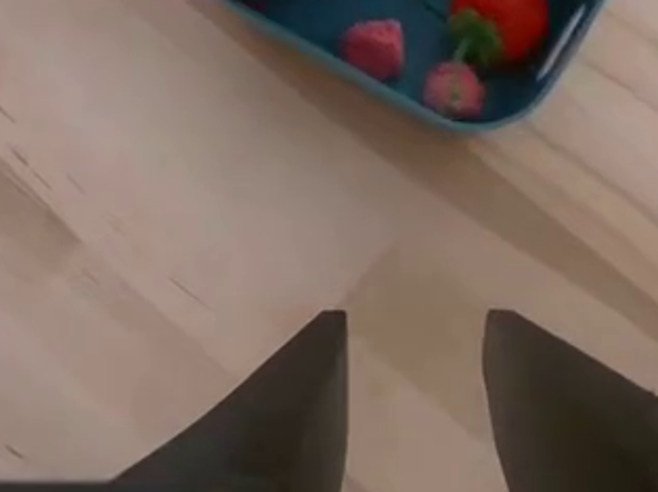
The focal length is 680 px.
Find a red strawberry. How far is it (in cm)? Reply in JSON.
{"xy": [499, 3], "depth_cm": 26.5}
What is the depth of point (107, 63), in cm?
30.4
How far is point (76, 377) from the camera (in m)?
0.29
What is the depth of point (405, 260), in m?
0.29
